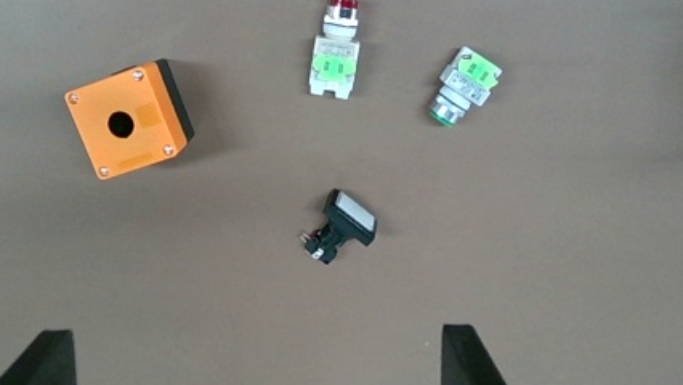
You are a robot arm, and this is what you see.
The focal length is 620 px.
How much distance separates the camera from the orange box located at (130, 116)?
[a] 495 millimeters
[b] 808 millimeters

a

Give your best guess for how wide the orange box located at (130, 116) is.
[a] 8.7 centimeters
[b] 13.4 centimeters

a

